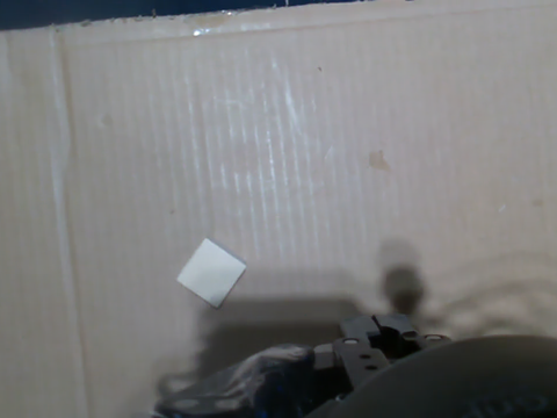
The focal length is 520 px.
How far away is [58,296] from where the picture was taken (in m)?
0.324

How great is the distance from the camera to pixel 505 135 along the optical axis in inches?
13.65

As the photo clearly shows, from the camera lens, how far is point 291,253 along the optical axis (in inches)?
13.19

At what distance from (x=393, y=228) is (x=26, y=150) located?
9.22 inches

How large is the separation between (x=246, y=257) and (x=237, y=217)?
26 mm

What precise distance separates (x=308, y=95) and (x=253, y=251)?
0.106 metres

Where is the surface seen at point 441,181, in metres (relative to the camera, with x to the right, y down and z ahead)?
(0.107, -0.018, 0.343)

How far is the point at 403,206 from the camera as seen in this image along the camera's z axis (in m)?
0.341

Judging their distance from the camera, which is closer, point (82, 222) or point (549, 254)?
point (82, 222)

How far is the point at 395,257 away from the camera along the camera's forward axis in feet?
1.115

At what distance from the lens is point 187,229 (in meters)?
0.331

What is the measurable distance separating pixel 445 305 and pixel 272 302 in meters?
0.113

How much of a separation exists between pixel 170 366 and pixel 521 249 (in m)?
0.239

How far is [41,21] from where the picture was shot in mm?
325

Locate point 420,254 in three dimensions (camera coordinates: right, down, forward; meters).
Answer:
(0.092, 0.030, 0.341)

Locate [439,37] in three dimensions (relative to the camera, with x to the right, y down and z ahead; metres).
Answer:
(0.105, -0.112, 0.345)

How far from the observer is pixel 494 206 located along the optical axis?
1.132 ft

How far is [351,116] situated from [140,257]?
0.160m

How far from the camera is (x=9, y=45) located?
323 mm
